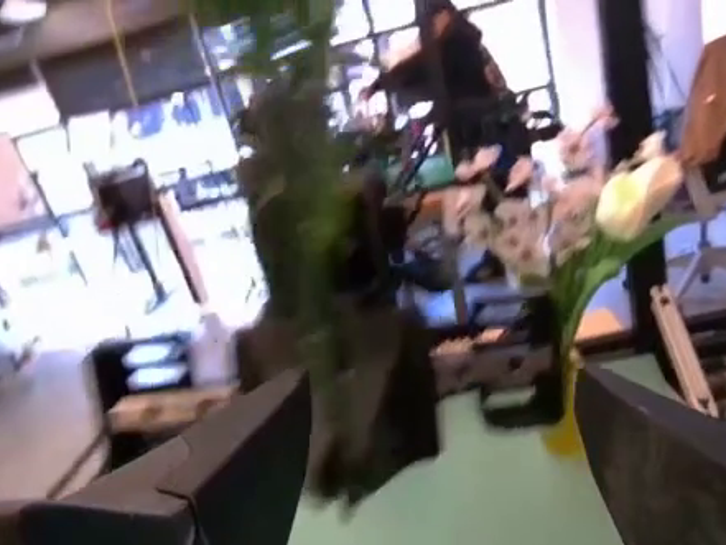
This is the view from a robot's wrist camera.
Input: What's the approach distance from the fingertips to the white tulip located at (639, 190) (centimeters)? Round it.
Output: 24 cm
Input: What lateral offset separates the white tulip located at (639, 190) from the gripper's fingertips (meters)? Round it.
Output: 0.14 m to the right
